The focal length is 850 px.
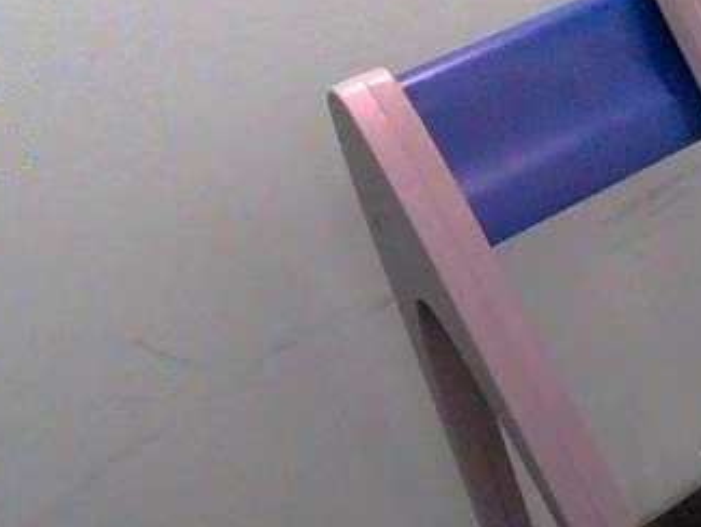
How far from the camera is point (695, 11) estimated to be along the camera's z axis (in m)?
0.201

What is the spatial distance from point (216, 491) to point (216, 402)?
0.041 meters

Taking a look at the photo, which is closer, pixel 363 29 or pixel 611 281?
pixel 363 29

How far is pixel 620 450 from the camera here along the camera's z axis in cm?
41.5

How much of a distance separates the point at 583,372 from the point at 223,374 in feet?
0.562

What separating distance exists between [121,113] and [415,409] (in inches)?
7.22

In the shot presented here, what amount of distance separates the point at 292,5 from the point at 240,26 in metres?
0.023

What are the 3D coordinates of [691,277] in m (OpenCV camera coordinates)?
(0.174, 0.007, 0.417)

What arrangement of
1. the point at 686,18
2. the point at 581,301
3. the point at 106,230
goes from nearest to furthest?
1. the point at 686,18
2. the point at 106,230
3. the point at 581,301

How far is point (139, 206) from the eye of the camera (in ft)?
1.186

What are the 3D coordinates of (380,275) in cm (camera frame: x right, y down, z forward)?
(1.5, 0.5, 38.6)

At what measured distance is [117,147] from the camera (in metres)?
0.356

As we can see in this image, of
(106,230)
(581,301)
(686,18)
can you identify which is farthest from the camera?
(581,301)

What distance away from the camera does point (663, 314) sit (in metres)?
0.416

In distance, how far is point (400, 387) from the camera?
1.308 ft

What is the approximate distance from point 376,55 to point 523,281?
0.405ft

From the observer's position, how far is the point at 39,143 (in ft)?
1.147

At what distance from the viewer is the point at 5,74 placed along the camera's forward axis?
34.3cm

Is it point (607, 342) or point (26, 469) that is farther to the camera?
point (607, 342)

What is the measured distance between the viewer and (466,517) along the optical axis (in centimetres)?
41.5

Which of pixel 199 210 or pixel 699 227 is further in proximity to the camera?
pixel 699 227

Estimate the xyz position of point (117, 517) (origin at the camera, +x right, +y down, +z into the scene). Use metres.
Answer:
(-0.100, 0.110, 0.382)

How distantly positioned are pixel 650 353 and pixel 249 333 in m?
0.199
